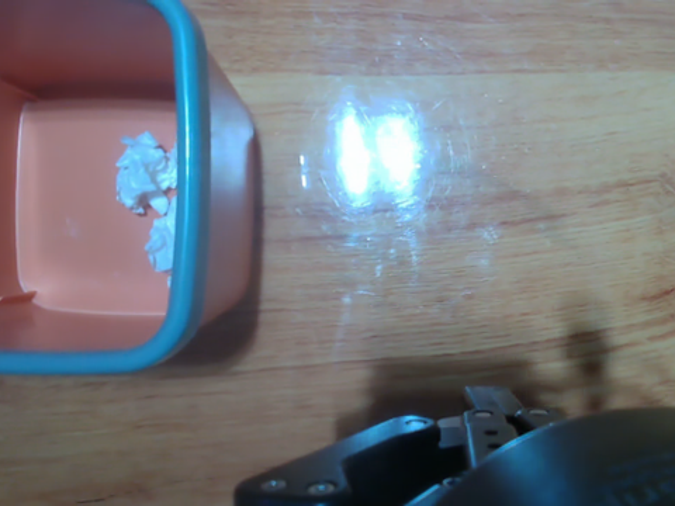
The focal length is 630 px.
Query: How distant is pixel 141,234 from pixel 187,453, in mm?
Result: Roughly 140 mm in a straight line.
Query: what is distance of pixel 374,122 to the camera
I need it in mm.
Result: 396 mm or so.
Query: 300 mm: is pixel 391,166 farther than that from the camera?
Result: yes
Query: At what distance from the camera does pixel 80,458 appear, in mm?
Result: Its depth is about 411 mm.
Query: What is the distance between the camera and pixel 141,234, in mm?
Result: Maybe 401 mm.
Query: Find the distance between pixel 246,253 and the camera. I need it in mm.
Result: It's about 387 mm away.
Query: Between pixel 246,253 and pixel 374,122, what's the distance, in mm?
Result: approx 113 mm
